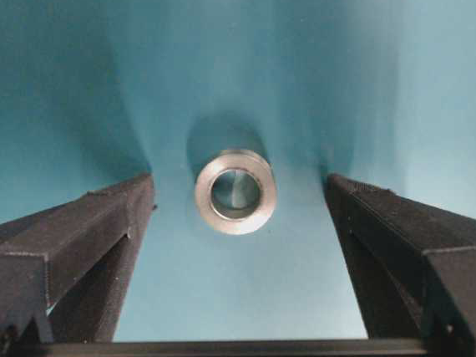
What's the grasp width for the washer @ column 235, row 221? Report lengths in inches.
0.9 inches

depth of the washer @ column 235, row 221
Report lengths in inches.
Around 5.8 inches.

